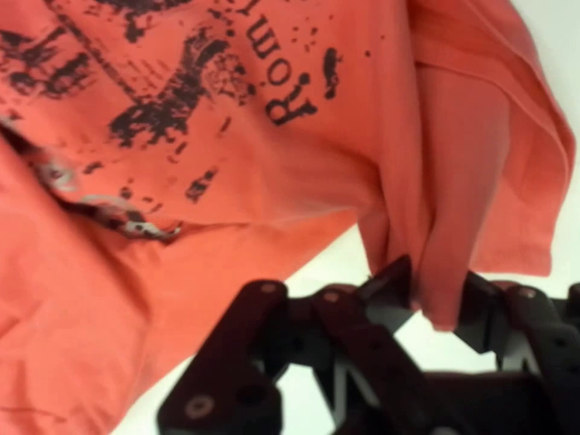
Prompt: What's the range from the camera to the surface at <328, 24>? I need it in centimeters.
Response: 18.2 centimeters

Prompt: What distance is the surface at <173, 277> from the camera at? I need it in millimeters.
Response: 237 millimeters

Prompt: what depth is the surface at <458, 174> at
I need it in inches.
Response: 6.9 inches

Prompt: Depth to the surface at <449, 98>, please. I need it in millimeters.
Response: 183 millimeters

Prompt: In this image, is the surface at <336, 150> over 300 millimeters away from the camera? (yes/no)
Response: no

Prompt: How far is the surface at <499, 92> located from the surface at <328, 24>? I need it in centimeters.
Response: 8.0 centimeters

